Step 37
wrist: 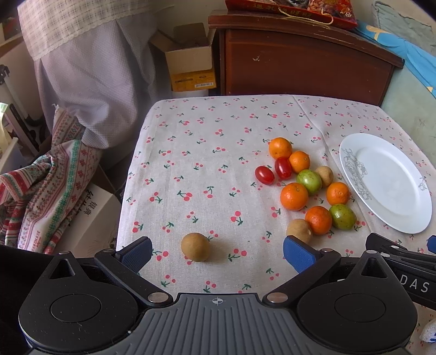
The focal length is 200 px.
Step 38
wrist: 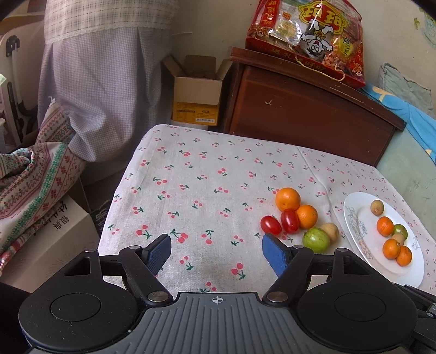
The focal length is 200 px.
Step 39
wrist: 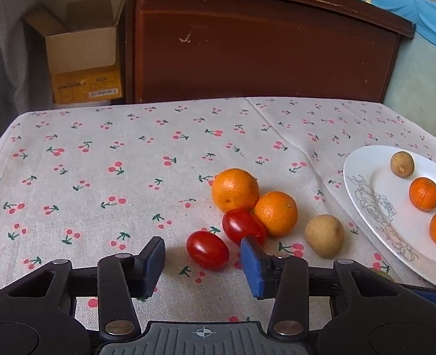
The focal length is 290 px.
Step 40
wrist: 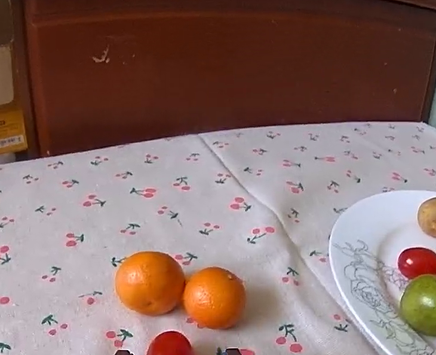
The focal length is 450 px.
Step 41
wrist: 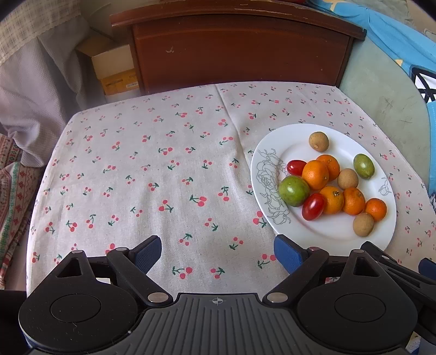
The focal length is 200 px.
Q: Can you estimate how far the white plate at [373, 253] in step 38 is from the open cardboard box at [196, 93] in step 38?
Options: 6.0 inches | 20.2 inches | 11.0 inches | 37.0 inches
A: 20.2 inches
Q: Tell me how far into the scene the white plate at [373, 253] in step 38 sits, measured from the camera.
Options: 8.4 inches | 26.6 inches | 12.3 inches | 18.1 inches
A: 8.4 inches
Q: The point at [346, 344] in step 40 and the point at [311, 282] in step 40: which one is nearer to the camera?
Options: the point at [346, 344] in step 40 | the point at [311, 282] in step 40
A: the point at [346, 344] in step 40
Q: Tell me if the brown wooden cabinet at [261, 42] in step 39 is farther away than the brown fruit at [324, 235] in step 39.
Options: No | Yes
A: Yes
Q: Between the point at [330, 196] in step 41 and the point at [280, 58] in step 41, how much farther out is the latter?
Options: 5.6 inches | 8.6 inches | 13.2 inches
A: 5.6 inches
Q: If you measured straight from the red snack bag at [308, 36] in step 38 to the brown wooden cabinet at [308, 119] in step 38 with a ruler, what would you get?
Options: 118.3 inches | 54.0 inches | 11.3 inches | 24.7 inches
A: 11.3 inches
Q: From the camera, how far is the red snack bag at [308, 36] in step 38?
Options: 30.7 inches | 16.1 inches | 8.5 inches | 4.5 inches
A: 16.1 inches
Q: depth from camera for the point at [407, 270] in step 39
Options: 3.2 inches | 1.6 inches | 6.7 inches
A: 6.7 inches
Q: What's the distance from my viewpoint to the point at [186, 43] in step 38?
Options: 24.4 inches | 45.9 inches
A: 24.4 inches
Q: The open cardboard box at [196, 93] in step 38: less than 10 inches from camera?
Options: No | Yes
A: No
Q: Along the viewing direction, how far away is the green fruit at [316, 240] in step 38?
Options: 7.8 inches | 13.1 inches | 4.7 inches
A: 7.8 inches
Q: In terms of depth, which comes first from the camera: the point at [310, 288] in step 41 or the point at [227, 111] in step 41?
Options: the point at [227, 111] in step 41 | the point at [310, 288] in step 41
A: the point at [310, 288] in step 41
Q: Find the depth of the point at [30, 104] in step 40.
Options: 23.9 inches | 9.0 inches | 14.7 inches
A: 14.7 inches
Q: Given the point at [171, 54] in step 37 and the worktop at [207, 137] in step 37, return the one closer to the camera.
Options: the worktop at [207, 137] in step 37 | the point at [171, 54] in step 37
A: the worktop at [207, 137] in step 37
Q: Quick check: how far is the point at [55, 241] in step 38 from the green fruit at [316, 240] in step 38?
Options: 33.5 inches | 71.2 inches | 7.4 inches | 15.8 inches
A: 15.8 inches
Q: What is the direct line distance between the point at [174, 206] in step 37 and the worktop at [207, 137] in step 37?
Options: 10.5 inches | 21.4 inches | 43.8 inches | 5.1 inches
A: 5.1 inches
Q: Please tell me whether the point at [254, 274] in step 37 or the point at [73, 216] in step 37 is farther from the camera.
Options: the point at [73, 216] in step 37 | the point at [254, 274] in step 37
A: the point at [73, 216] in step 37
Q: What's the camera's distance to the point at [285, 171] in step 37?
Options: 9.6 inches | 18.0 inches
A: 9.6 inches
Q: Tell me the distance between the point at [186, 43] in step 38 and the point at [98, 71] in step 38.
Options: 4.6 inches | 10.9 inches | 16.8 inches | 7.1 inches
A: 16.8 inches
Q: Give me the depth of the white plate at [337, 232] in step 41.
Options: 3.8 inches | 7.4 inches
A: 7.4 inches
